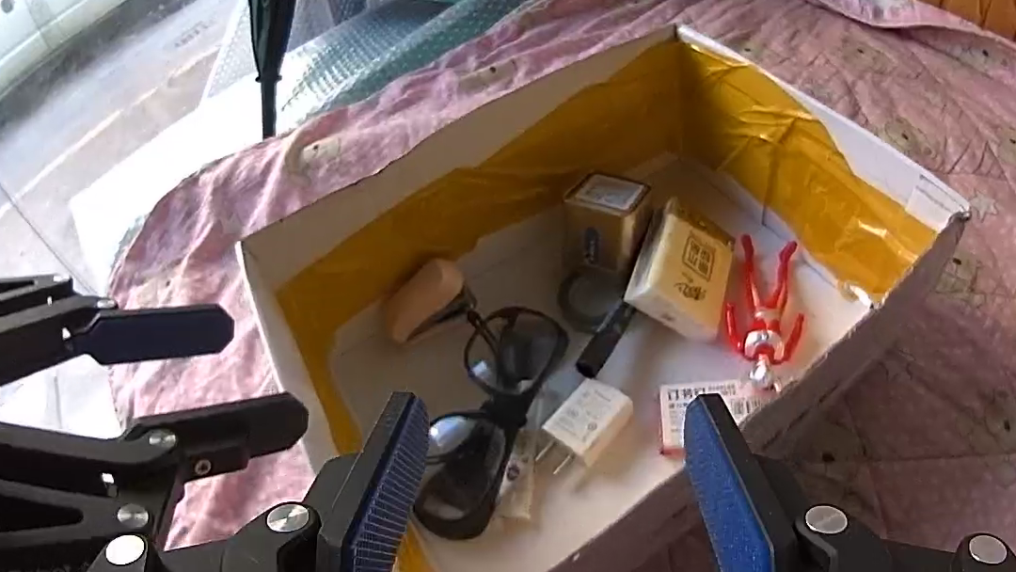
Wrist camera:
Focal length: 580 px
Suppose the picture is drawn on a screen starting at its top row. Which shows up first, the white charger or the yellow-white pack? Return JSON.
=> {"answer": "the yellow-white pack"}
If the camera had to face the white cardboard box @ (333, 234) squarely, which way would it rotate, left or right? Return JSON.
=> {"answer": "left"}
In standard image coordinates, is the x value of the white cardboard box @ (333, 234) greater than half the image width? Return JSON.
=> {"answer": "no"}
If the yellow-white pack swapped spots with whatever lies at the centre of the frame, would the centre item head right or left? Return JSON.
=> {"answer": "right"}
